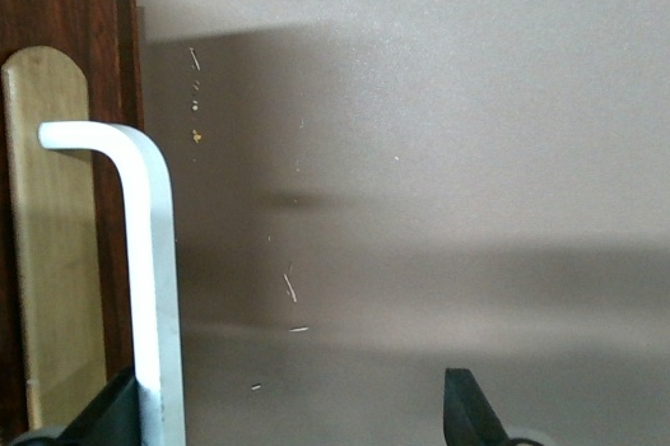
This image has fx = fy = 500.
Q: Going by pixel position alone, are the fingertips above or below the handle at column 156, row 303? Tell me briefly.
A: In the photo, the fingertips are below the handle at column 156, row 303.
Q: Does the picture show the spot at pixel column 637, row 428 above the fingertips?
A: No.
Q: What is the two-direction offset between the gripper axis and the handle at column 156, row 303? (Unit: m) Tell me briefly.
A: Shift it 0.036 m left and 0.035 m up.
